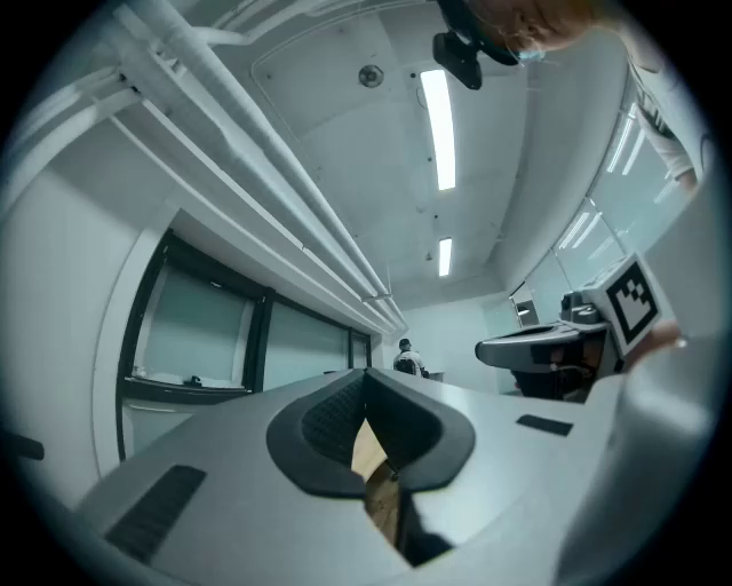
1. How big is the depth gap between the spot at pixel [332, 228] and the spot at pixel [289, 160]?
41.2 centimetres
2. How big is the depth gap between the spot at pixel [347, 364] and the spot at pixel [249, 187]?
179.4 centimetres
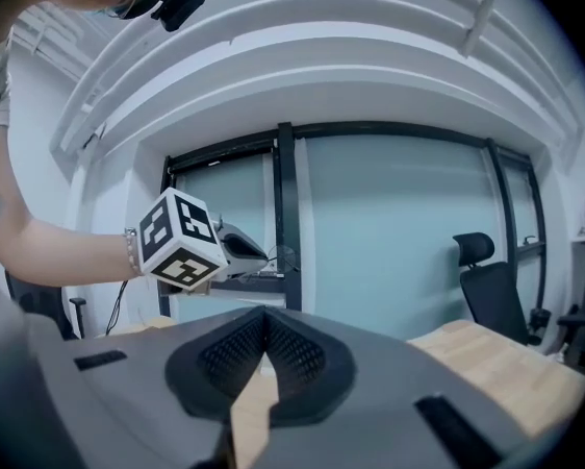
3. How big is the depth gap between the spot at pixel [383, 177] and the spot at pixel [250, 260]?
57.3 centimetres
